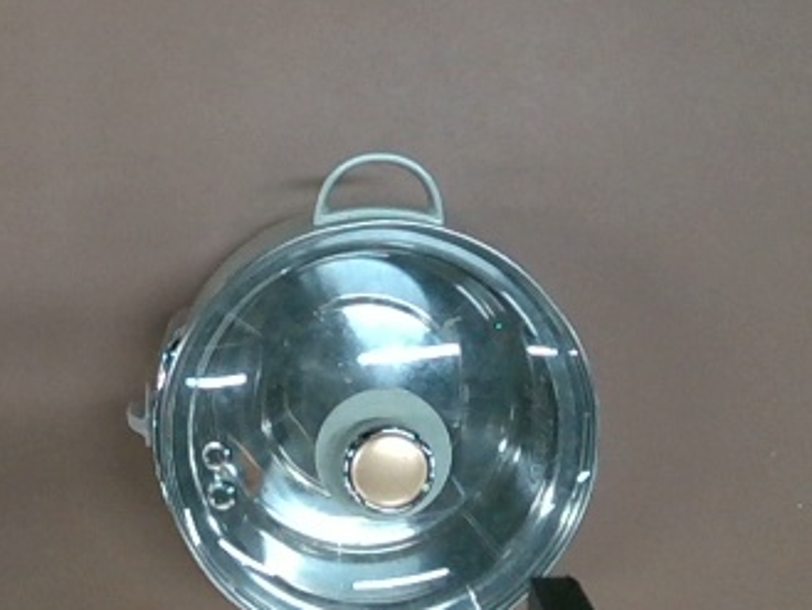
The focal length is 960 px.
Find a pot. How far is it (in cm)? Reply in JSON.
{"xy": [378, 438], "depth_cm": 47.3}
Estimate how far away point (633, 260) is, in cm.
65.2
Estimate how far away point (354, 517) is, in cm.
59.8
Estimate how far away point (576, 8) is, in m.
0.642
